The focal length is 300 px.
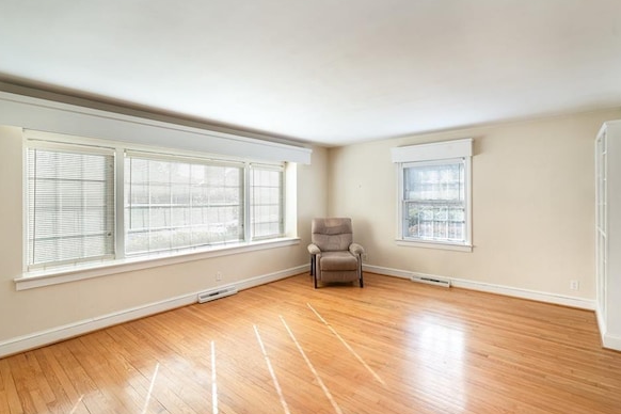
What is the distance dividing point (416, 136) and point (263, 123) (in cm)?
249

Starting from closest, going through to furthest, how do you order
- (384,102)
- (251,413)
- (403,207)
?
1. (251,413)
2. (384,102)
3. (403,207)

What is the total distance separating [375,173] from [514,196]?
2093mm

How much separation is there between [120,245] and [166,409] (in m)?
2.10

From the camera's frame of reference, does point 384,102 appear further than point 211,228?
No

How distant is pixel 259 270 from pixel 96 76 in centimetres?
325

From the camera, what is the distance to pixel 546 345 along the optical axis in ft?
9.16

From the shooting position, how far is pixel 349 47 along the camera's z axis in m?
2.06

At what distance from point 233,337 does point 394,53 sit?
2816mm

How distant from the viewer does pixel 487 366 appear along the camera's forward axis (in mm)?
2423

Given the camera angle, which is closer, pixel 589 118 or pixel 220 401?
pixel 220 401

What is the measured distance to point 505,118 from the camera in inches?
155

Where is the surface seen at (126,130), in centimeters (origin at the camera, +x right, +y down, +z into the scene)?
(-198, -82, 321)

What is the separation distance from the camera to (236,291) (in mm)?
4328

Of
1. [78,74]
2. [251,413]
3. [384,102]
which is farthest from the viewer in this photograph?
[384,102]

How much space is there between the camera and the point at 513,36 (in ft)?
6.41

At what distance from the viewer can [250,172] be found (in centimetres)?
483

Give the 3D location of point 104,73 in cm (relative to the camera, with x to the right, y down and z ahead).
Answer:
(-166, -108, 241)

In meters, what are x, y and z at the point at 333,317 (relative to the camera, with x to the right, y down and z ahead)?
(0.26, 1.26, 3.42)

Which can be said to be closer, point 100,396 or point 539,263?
point 100,396

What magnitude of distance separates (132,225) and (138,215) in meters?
0.14

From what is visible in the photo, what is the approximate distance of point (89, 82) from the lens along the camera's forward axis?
260 centimetres

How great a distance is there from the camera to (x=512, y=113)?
12.2ft
